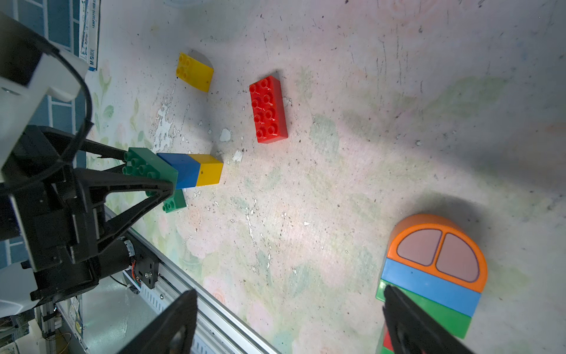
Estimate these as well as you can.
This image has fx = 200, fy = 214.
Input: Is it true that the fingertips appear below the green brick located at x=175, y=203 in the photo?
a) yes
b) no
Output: a
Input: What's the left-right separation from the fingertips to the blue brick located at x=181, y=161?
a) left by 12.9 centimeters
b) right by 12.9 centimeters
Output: a
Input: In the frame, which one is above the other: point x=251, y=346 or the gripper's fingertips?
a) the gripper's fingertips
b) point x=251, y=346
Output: a
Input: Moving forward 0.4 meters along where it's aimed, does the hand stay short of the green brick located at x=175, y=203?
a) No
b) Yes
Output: a
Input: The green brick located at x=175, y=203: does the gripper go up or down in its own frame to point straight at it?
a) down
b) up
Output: a
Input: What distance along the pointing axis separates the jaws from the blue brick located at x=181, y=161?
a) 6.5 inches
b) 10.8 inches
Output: a
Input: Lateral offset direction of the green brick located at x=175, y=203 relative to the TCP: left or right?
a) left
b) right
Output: a
